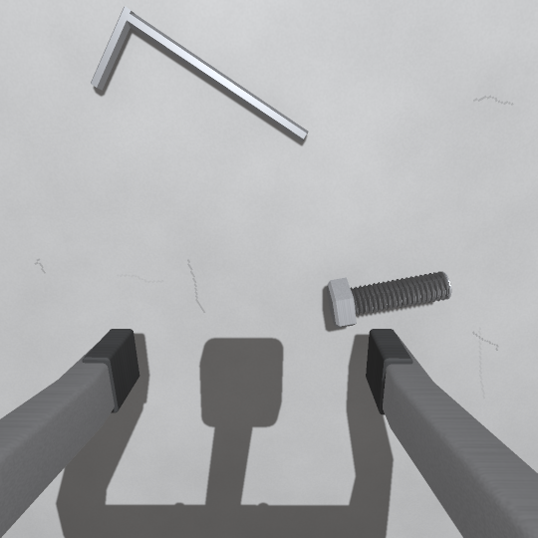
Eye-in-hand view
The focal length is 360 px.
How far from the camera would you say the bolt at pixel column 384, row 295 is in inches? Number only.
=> 4.7
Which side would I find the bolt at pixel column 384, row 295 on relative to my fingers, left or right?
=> right
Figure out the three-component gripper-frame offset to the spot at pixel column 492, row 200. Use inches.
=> 3.2 to the right, 1.9 up and 0.7 forward
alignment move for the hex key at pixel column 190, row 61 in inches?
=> 0.7 to the left and 3.6 up
